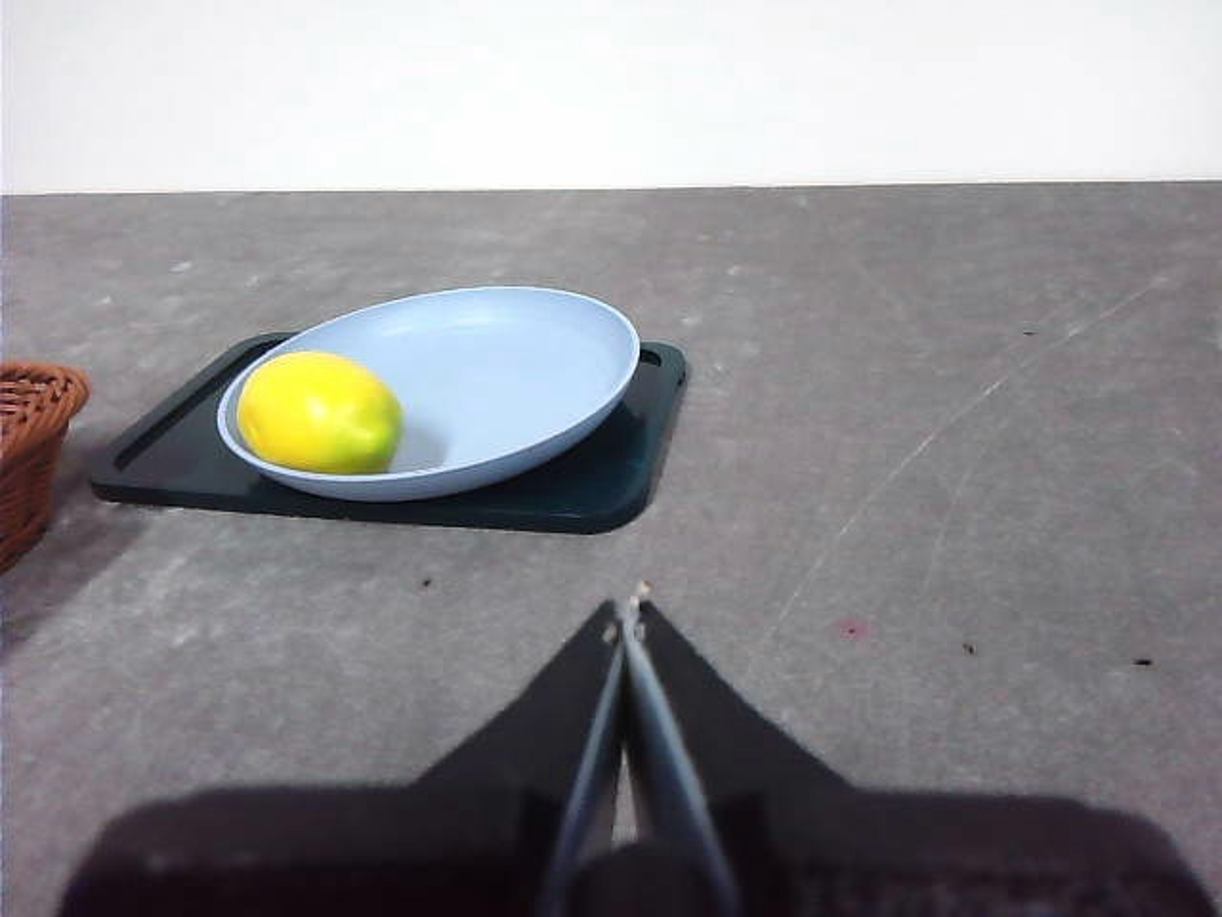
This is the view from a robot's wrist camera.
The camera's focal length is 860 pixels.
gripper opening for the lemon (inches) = 2.6
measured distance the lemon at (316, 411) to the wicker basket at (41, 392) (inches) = 5.0
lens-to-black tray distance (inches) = 16.2
